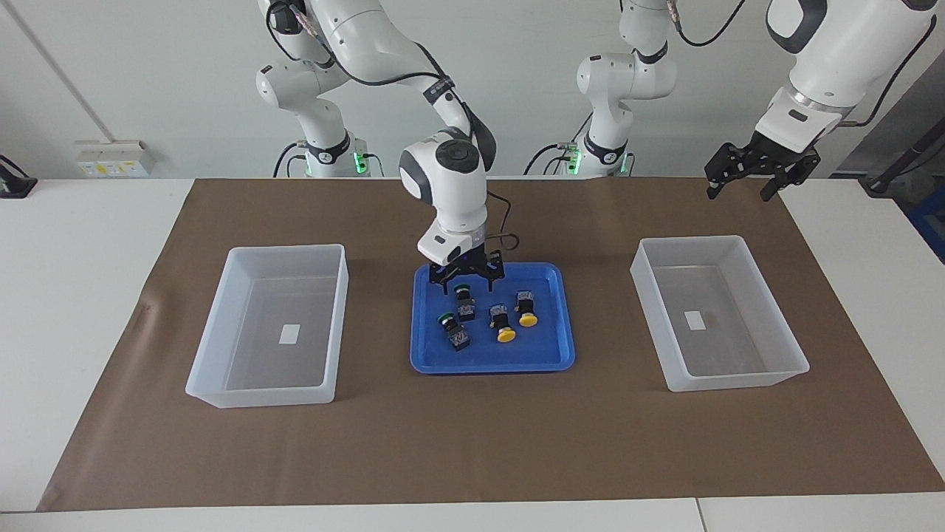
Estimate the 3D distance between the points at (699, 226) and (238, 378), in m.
1.124
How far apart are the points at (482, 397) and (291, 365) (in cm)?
39.1
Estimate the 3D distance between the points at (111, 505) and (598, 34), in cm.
178.7
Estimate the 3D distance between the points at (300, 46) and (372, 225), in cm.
42.2
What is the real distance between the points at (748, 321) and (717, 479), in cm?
35.8
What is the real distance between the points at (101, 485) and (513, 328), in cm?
78.5
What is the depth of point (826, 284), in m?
1.071
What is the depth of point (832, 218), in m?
1.198
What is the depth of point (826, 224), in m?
1.179
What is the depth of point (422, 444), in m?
0.834
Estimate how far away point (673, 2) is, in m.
0.828
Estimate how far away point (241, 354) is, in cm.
92.7
